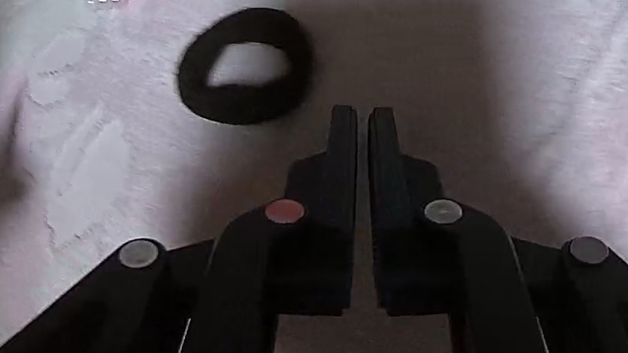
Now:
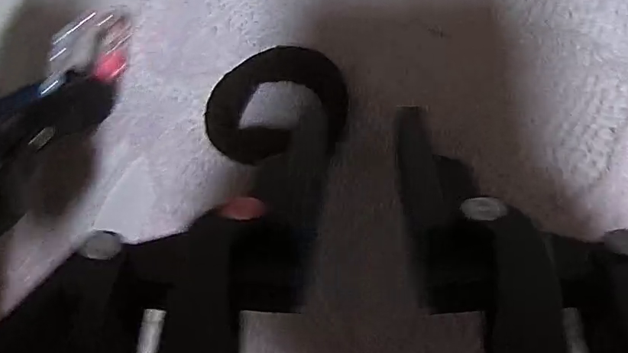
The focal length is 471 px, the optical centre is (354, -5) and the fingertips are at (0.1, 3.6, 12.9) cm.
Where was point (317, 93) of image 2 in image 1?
[285, 52]
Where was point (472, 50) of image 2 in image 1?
[434, 10]
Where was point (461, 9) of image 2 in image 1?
out of view
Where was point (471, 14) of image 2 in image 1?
out of view
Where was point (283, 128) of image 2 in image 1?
[254, 85]
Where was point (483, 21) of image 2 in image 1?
out of view
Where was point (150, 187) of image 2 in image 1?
[125, 149]
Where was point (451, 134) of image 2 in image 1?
[414, 93]
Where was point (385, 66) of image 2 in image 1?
[351, 28]
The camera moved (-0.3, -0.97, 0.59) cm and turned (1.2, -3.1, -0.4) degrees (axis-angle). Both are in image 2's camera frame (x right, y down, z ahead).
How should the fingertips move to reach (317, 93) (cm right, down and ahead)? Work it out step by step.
Same point in image 1: (285, 52)
Lens distortion: small
Without the rotation = (285, 52) rotated by (-1.2, 3.1, 0.4) degrees = (310, 61)
Parallax in y = 61 - 93 = -32 px
Pixels from centre = 61 - (-5) = 66 px
Depth = (focal length * move down - pixels from centre * move ahead) / parallax = (471 * (-0.97) - 66 * 0.59) / (-32) = (-456.87 - 38.94) / (-32) = -495.81 / (-32) = 15.5 cm
Right of the camera = (x - centre x) * depth / focal length = (317 - 354) * 15.5 / 471 = -1.2 cm
Down from the camera = (y - centre y) * depth / focal length = (93 - (-5)) * 15.5 / 471 = 3.2 cm
Offset = (right, down, depth) - fingertips = (-1.2, 3.2, 15.5) - (0.1, 3.6, 12.9) = (-1.3, -0.4, 2.6) cm
Would closing now pinch that exact spot? no
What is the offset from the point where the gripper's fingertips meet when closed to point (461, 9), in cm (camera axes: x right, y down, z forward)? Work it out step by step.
Same point in image 1: out of view, so can't triangulate
Depth: about 14.6 cm
Right of the camera = (x - centre x) * depth / focal length = (461 - 354) * 14.6 / 471 = 3.3 cm
Down from the camera = (y - centre y) * depth / focal length = (9 - (-5)) * 14.6 / 471 = 0.4 cm
Offset = (right, down, depth) - fingertips = (3.3, 0.4, 14.6) - (0.1, 3.6, 12.9) = (3.2, -3.2, 1.7) cm
Would closing now pinch that exact spot? no
